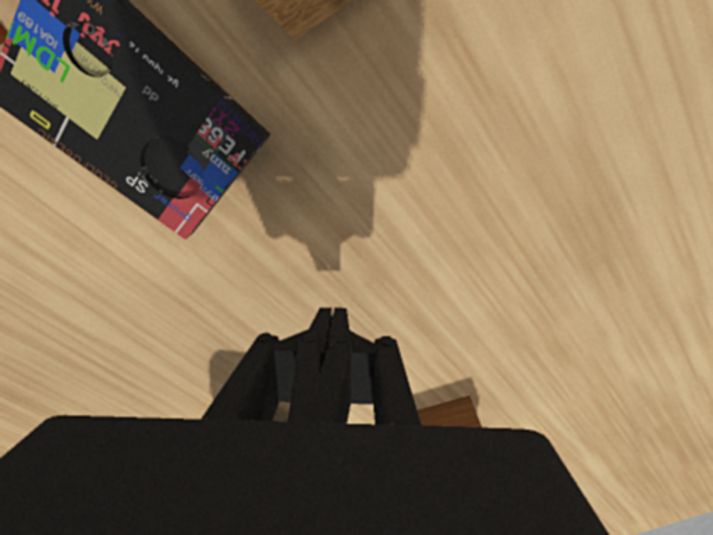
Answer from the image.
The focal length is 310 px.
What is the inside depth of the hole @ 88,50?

0.3 centimeters

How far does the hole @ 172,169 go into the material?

0.3 centimeters

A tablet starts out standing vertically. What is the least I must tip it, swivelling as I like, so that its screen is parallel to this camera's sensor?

62 degrees

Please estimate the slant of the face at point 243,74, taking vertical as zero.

90 degrees

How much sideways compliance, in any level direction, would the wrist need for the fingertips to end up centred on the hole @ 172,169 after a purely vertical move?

9.0 centimeters

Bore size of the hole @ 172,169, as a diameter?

2.4 centimeters

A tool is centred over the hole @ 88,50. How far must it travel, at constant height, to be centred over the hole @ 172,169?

4.3 centimeters

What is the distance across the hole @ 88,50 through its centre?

1.6 centimeters

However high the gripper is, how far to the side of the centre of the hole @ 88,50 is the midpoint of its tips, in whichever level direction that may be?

13.1 centimeters

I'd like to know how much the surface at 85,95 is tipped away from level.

0 degrees

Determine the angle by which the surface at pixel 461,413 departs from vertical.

0 degrees

